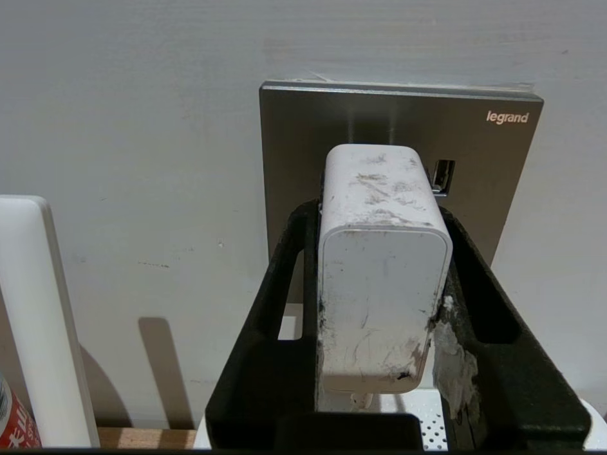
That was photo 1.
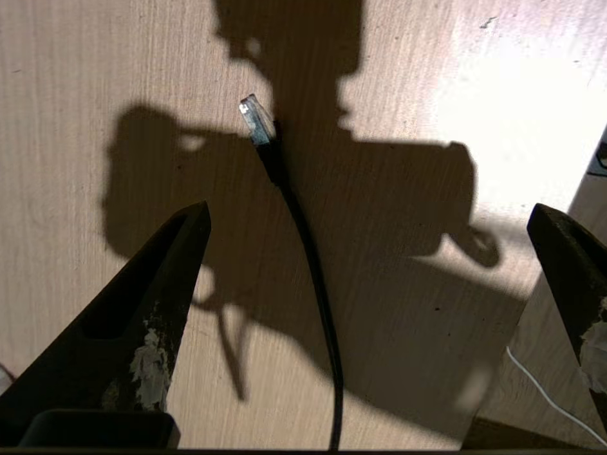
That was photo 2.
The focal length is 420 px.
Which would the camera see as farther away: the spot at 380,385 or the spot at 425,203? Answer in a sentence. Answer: The spot at 380,385 is more distant.
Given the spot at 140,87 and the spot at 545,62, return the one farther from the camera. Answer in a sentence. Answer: My answer is the spot at 140,87.
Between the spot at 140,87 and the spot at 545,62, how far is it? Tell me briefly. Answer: Approximately 210 mm.
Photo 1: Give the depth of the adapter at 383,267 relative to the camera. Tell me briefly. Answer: Approximately 97 mm.
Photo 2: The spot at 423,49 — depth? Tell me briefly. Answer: About 196 mm.
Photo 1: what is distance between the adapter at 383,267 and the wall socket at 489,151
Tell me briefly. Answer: ~64 mm
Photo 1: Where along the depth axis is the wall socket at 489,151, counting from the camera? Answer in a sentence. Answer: That's 132 mm.
